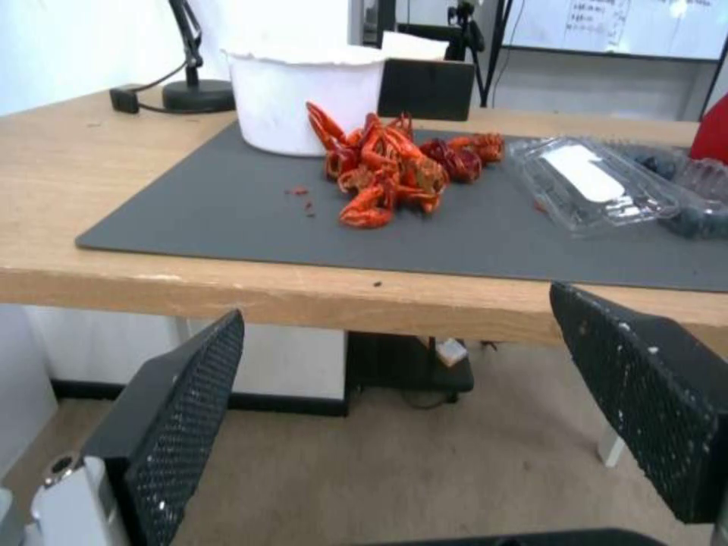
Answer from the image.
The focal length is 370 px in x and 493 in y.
point (528, 100) distance to camera (metres): 2.78
more distant: point (619, 54) or point (553, 500): point (619, 54)
camera depth of point (651, 25) (metres): 2.42
more distant: point (39, 428) or point (220, 99): point (39, 428)
point (513, 410) distance from viewpoint (metres): 1.27
spatial distance point (619, 54) to point (513, 410) (metres): 2.27
